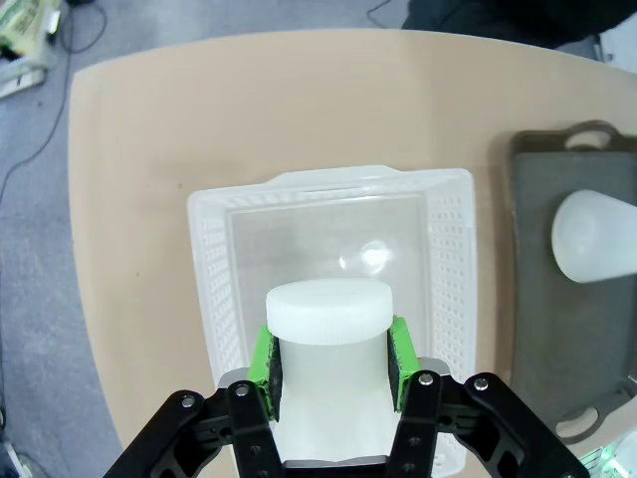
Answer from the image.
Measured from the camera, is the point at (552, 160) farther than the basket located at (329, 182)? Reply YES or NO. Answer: YES
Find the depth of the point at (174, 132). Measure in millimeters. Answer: I'd say 312 millimeters.
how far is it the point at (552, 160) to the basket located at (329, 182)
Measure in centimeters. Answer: About 27.1 centimeters, straight-line.
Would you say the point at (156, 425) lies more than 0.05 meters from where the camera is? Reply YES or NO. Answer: YES
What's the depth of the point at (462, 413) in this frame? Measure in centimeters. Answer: That's 10.0 centimeters.
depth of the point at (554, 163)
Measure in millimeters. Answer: Approximately 335 millimeters.
